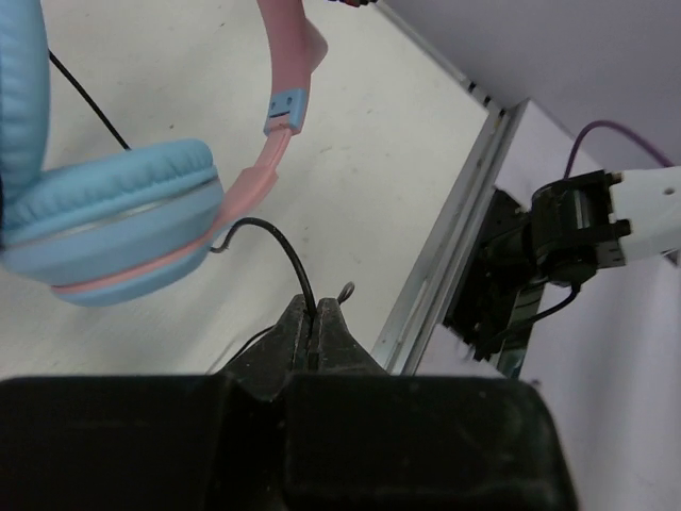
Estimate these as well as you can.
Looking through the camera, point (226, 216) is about 7.7 in away.
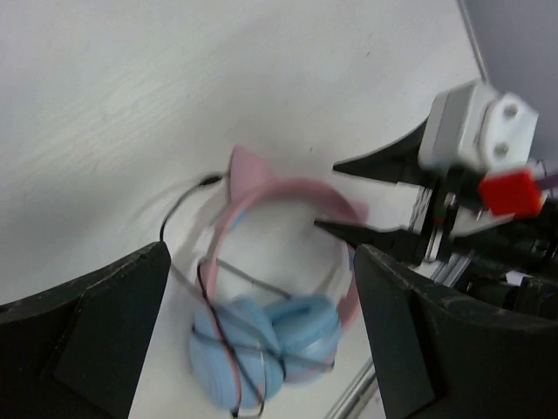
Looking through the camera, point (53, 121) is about 9.3 in away.
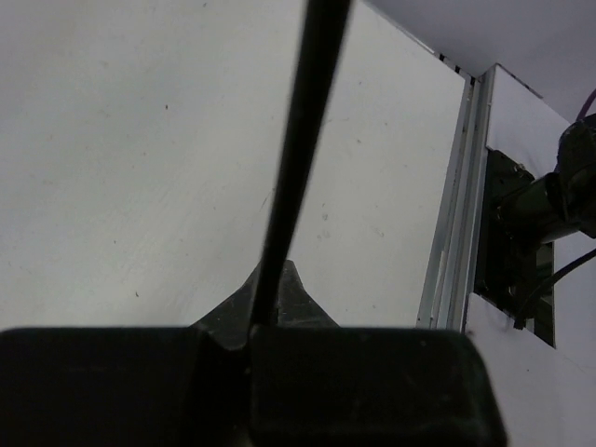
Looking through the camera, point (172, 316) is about 8.7 in away.
